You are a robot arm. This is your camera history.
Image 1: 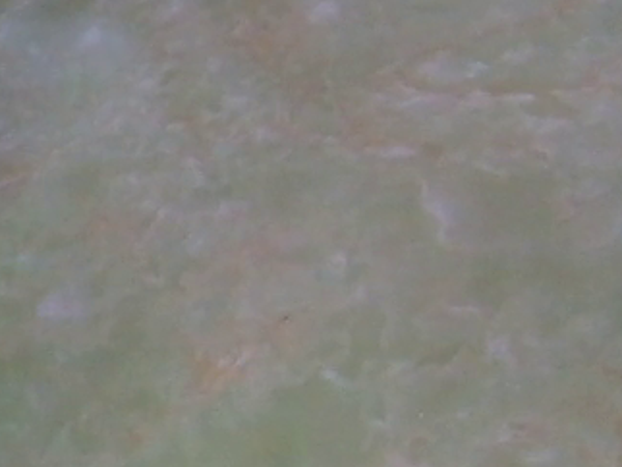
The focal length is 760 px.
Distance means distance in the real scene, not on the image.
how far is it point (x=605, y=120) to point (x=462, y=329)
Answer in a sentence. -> The vector from point (x=605, y=120) to point (x=462, y=329) has a length of 0.132 meters.
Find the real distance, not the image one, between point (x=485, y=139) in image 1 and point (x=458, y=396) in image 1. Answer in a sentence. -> The estimated distance from point (x=458, y=396) in image 1 to point (x=485, y=139) in image 1 is 0.140 meters.
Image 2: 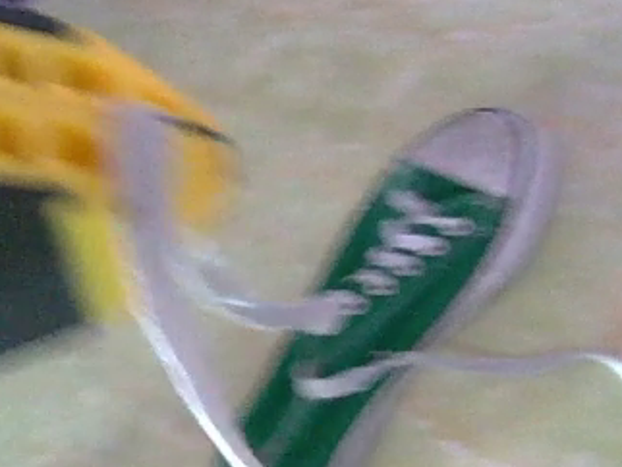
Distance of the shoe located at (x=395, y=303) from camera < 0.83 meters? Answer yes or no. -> Yes
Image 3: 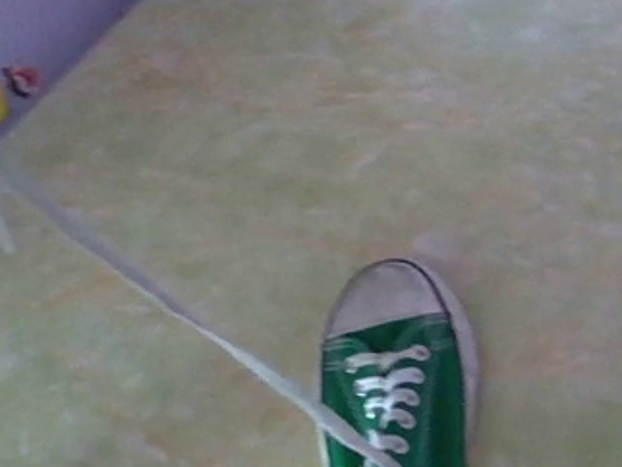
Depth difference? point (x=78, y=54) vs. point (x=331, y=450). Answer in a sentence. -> Along the depth axis, point (x=78, y=54) lies beyond point (x=331, y=450) by 0.501 meters.
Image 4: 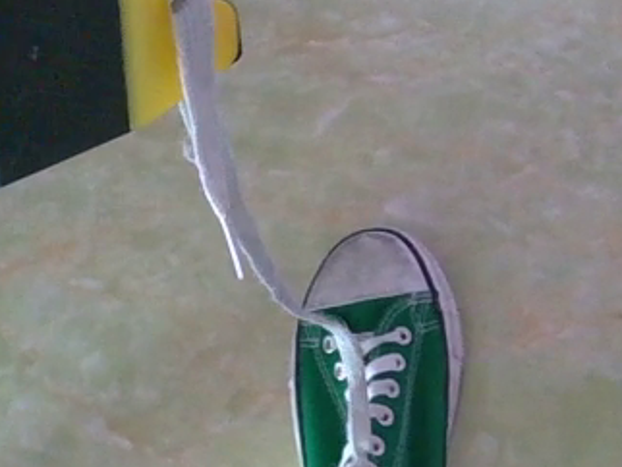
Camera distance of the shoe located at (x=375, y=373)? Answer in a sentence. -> The shoe located at (x=375, y=373) has a depth from the camera of 0.365 meters.
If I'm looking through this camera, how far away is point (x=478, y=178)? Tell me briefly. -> The range from the camera to point (x=478, y=178) is 0.473 meters.
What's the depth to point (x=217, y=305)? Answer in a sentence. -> From the viewpoint of this photo, point (x=217, y=305) is 0.478 meters away.
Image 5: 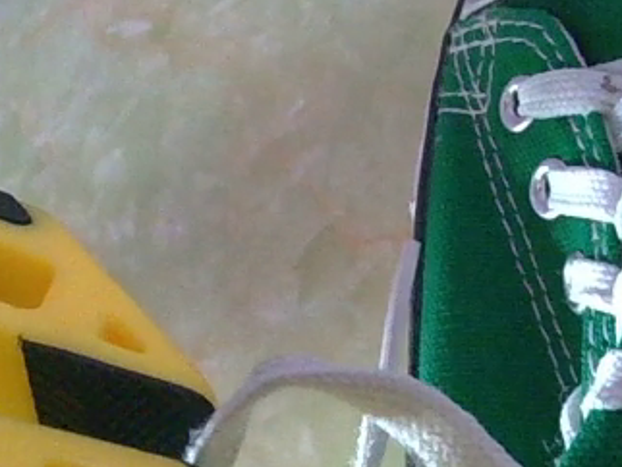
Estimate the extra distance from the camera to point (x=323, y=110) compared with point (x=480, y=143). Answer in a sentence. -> The difference in camera distance, point (x=323, y=110) minus point (x=480, y=143), is 0.073 meters.
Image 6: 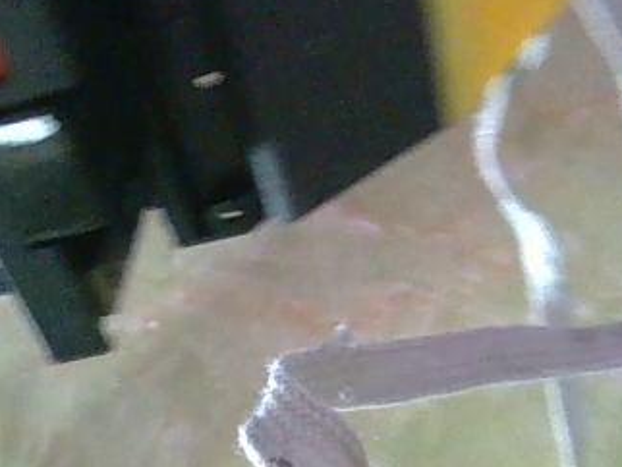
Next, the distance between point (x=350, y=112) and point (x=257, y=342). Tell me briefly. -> The estimated distance from point (x=257, y=342) to point (x=350, y=112) is 0.201 meters.
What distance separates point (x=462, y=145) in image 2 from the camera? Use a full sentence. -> The distance between the camera and point (x=462, y=145) in image 2 comes out to 0.402 meters.
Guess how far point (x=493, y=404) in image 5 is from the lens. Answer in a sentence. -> Measured from the camera, point (x=493, y=404) in image 5 is 0.115 meters away.
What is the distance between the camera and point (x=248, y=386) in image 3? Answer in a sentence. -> The range from the camera to point (x=248, y=386) in image 3 is 0.482 meters.
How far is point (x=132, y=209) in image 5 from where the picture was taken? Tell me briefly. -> Point (x=132, y=209) in image 5 sits 0.246 meters from the camera.
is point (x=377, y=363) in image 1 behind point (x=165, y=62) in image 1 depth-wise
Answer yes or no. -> No
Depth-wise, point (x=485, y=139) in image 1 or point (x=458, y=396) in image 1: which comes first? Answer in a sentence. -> Of the two, point (x=485, y=139) in image 1 and point (x=458, y=396) in image 1, the one nearest the camera is point (x=458, y=396) in image 1.
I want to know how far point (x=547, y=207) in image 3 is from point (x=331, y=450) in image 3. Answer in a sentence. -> Point (x=547, y=207) in image 3 and point (x=331, y=450) in image 3 are 0.217 meters apart.
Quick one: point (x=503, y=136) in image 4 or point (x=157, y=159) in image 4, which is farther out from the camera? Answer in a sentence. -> In terms of distance to the camera, between point (x=157, y=159) in image 4 and point (x=503, y=136) in image 4 the larger belongs to point (x=157, y=159) in image 4.
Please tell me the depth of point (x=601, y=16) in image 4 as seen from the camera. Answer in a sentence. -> From the look of it, point (x=601, y=16) in image 4 is 0.518 meters from the camera.
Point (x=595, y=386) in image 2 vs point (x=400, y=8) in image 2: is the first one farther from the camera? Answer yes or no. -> No
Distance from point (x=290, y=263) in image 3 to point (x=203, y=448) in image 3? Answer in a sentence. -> As the crow flies, point (x=203, y=448) in image 3 to point (x=290, y=263) in image 3 is 0.143 meters.
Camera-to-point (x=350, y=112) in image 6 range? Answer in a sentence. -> The estimated depth of point (x=350, y=112) in image 6 from the camera is 0.126 meters.
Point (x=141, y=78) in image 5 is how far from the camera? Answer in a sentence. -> From where the picture was taken, point (x=141, y=78) in image 5 is about 0.274 meters away.
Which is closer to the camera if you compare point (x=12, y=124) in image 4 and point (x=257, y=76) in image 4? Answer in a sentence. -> Point (x=12, y=124) in image 4 and point (x=257, y=76) in image 4 differ in depth, and the closer of them is point (x=12, y=124) in image 4.
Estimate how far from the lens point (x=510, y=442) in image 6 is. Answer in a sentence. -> Point (x=510, y=442) in image 6 has a depth from the camera of 0.235 meters.
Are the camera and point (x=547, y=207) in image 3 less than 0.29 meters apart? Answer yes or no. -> No
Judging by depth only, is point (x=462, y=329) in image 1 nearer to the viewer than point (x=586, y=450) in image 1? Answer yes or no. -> No
